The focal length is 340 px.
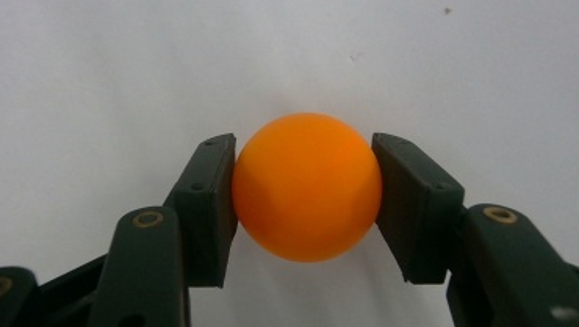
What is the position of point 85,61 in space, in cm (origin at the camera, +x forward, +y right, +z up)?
(13.6, -8.3, 4.1)

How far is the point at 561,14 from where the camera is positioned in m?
0.119

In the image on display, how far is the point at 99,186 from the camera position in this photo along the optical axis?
0.133 metres

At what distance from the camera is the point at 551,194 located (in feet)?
0.385

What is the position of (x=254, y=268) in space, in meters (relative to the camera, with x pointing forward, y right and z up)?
(0.126, -0.013, -0.039)

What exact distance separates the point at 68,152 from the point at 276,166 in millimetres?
98

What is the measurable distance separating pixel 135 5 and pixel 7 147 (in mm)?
80

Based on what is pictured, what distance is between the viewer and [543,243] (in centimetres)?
6.4

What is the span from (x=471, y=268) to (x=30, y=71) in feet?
0.560

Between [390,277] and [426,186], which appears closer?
[426,186]

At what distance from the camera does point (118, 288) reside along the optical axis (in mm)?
54

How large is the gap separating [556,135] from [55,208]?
0.620 feet

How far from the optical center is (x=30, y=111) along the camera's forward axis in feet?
0.450

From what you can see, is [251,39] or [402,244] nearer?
[402,244]

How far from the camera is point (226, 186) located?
0.088 meters

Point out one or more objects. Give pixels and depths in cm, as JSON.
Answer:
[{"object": "ball", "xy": [307, 186], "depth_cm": 8.7}]

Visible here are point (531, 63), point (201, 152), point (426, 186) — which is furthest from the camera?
point (531, 63)

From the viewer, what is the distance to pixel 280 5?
0.421 ft
